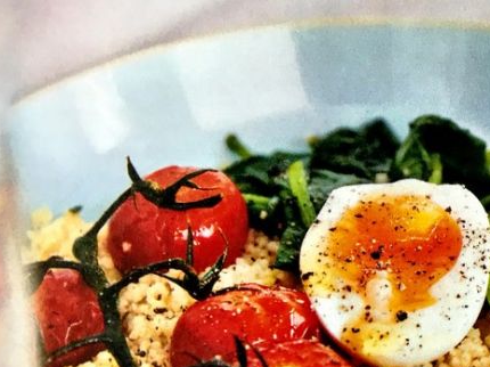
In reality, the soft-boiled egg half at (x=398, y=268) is 5.2 cm wide.
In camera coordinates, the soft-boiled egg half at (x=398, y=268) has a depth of 41.4 cm.
